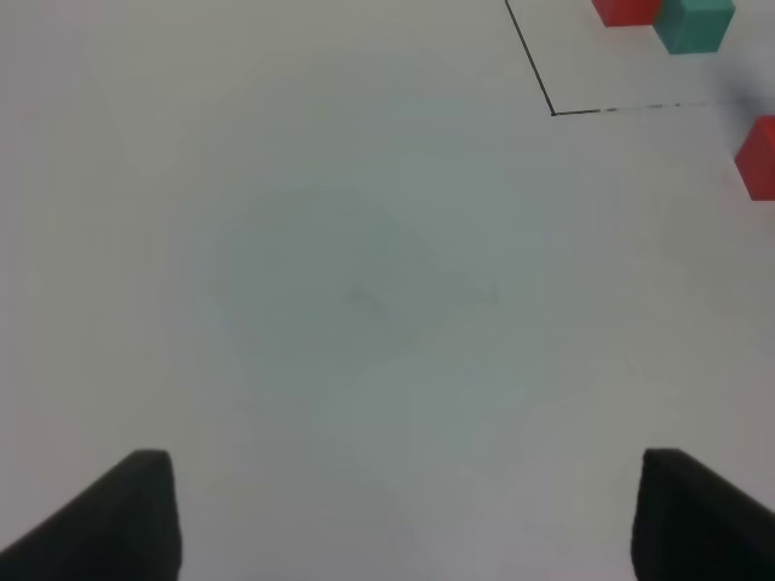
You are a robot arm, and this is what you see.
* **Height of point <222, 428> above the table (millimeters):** 0
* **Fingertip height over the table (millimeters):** 218
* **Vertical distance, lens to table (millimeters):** 334
